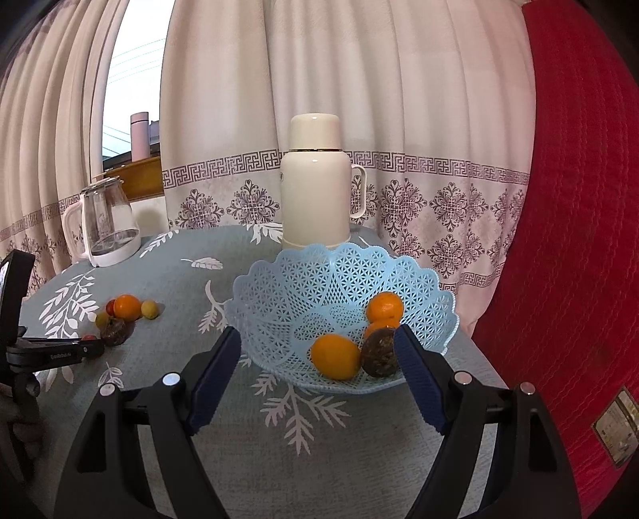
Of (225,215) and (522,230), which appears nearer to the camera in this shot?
(225,215)

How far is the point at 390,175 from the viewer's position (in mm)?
566

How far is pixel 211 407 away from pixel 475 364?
0.23m

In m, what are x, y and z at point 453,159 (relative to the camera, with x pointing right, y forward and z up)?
(0.397, 0.590, 0.303)

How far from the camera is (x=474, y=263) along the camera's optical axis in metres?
0.77

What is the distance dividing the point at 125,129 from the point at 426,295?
1018mm

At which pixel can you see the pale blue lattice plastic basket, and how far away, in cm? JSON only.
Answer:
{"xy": [280, 288], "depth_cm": 28.5}

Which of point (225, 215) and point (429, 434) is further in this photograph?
point (225, 215)

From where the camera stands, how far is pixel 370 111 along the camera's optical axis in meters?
0.55

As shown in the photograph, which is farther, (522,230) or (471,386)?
(522,230)

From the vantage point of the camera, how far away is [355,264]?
0.31 metres

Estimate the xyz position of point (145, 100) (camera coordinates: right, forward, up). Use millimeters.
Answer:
(-598, 556, 570)

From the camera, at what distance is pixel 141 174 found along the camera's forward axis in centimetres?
56.1

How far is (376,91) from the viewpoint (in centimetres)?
50.4

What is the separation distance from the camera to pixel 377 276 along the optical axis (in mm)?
299

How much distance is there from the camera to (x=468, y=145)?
0.57 metres

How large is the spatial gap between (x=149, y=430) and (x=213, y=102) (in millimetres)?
674

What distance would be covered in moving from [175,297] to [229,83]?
53.8cm
